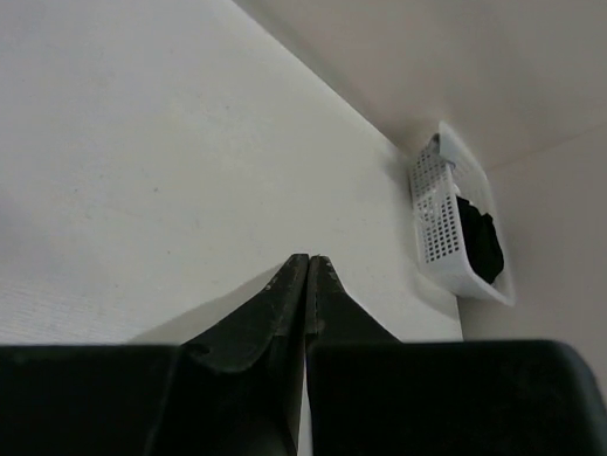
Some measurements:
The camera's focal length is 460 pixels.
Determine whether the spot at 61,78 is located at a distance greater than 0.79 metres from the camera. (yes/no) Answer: no
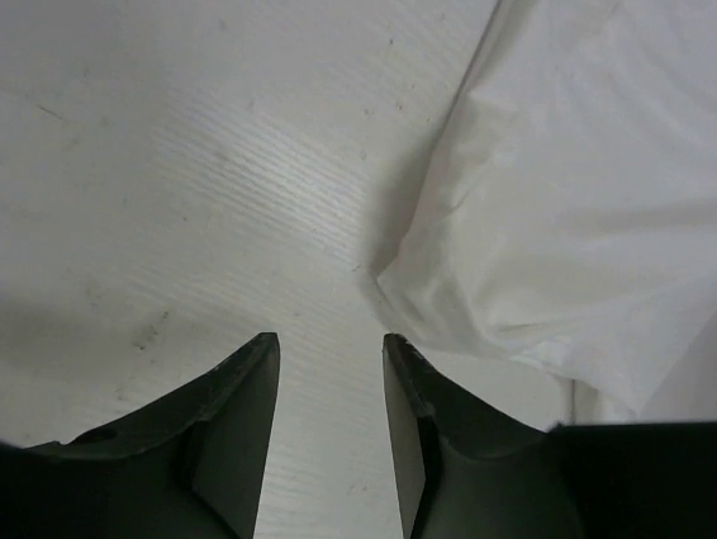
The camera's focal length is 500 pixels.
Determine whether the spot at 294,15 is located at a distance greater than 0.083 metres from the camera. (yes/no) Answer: yes
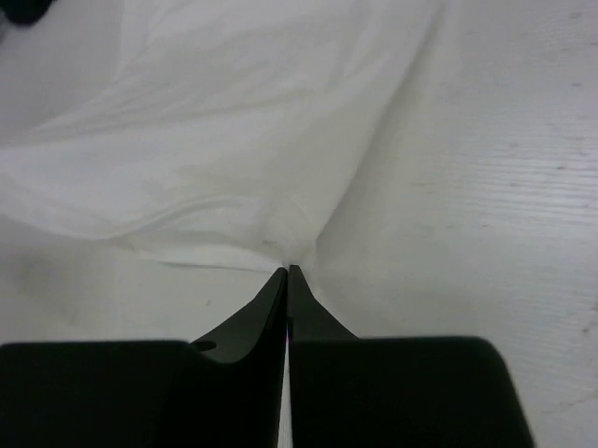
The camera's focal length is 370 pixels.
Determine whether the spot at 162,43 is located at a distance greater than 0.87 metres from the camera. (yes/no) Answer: no
